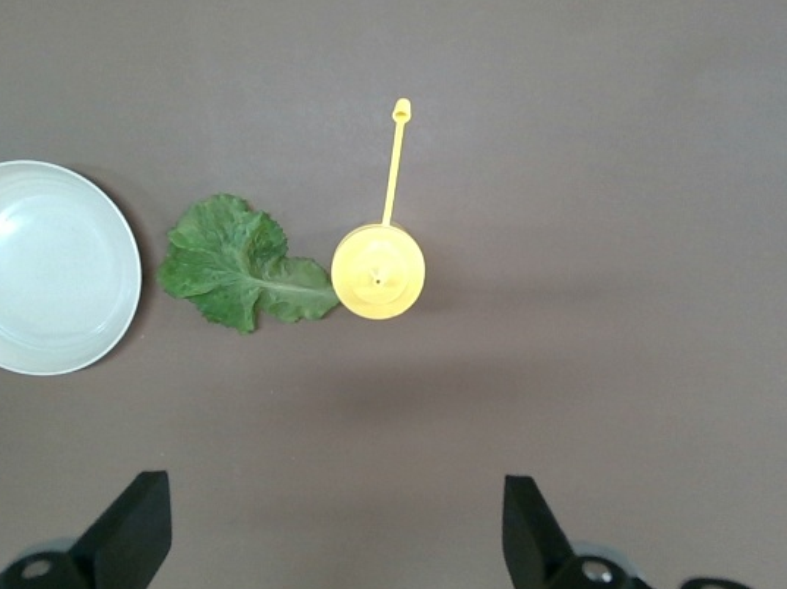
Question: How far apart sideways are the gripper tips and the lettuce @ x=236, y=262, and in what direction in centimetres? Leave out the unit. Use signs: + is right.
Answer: -11.7

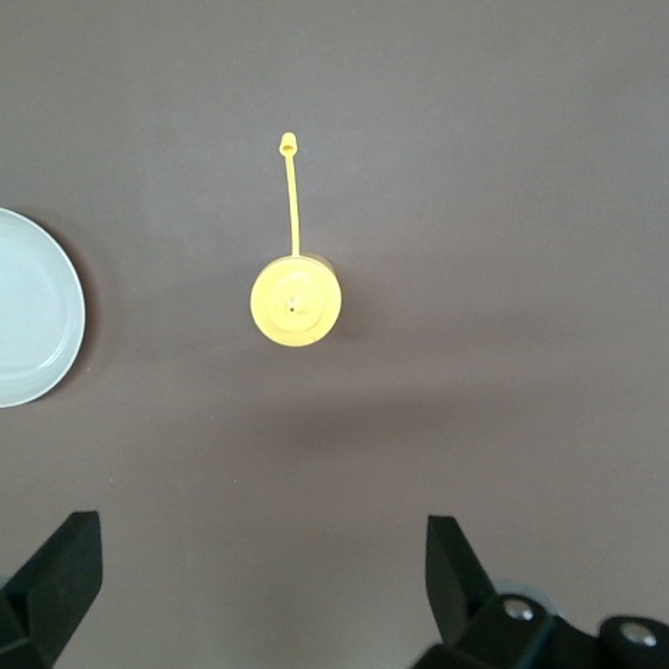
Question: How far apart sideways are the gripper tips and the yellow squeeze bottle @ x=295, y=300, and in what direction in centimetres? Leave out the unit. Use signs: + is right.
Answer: +0.6

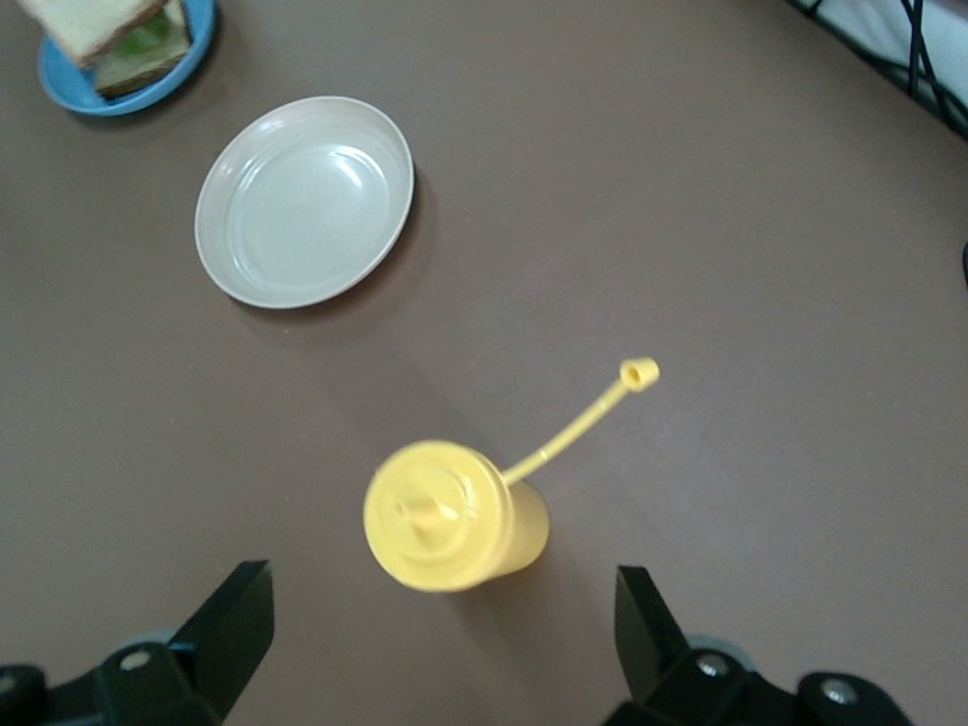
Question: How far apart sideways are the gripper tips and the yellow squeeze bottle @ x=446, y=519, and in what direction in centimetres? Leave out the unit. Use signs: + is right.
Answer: -0.5

